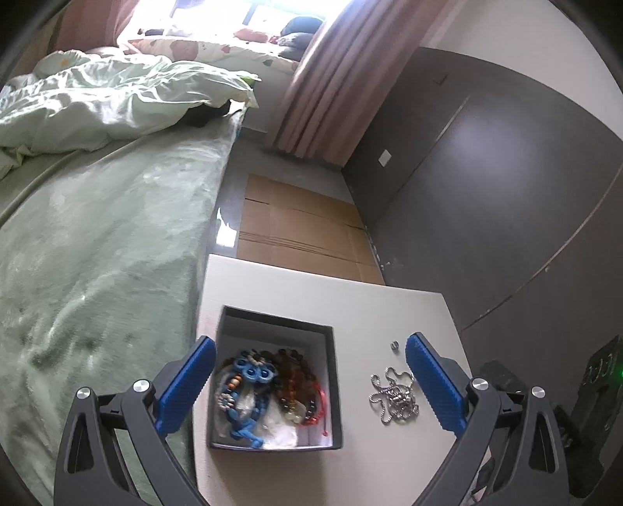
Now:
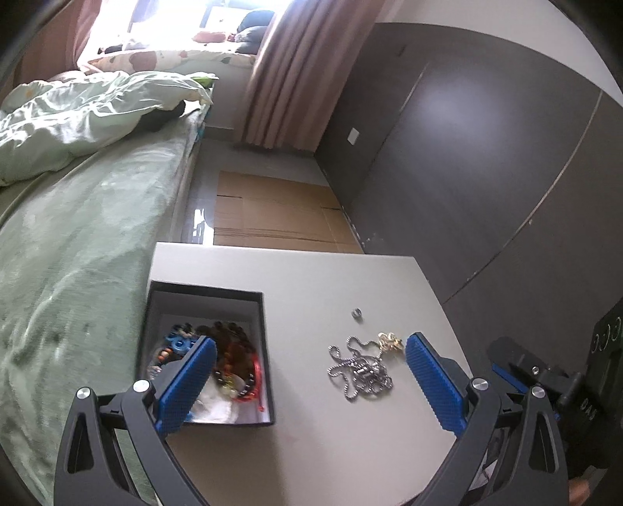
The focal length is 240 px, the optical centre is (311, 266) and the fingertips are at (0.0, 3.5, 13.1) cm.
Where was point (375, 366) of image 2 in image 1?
[407, 395]
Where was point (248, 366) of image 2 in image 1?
[309, 392]
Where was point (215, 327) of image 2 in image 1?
[278, 353]
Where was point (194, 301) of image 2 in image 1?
[264, 328]
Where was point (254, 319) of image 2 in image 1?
[316, 349]
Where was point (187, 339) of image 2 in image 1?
[257, 367]
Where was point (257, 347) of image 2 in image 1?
[321, 376]
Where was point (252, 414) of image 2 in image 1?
[314, 439]
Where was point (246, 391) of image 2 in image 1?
[308, 417]
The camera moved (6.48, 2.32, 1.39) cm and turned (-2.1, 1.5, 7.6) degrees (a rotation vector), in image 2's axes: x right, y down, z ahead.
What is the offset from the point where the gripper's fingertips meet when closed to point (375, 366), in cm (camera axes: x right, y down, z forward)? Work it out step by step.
Match in image 1: (407, 395)
Lens distortion: too large to triangulate
Estimated depth ≈ 26.8 cm
Right of the camera ≈ 7.8 cm
Down from the camera ≈ 12.2 cm
From the fingertips = (right, down, depth) − fingertips = (7.8, 12.2, 26.8) − (0.0, 3.5, 13.1) = (7.8, 8.7, 13.7) cm
Between the fingers? no
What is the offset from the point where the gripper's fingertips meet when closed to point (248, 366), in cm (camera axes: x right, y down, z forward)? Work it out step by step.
Match in image 1: (309, 392)
Lens distortion: too large to triangulate
Estimated depth ≈ 19.6 cm
Right of the camera ≈ -5.7 cm
Down from the camera ≈ 8.9 cm
From the fingertips = (right, down, depth) − fingertips = (-5.7, 8.9, 19.6) − (0.0, 3.5, 13.1) = (-5.7, 5.4, 6.5) cm
Between the fingers? no
